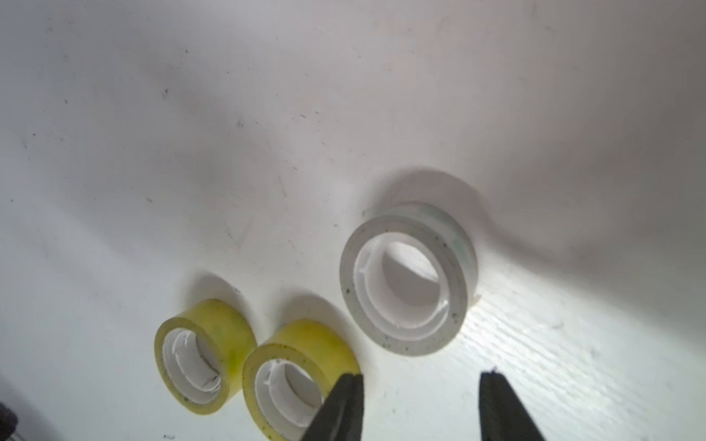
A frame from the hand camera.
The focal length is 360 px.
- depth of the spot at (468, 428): 14.2 centimetres
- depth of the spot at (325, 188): 14.4 centimetres
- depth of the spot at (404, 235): 11.7 centimetres
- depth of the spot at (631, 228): 9.7 centimetres
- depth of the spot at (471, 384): 13.7 centimetres
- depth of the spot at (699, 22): 7.7 centimetres
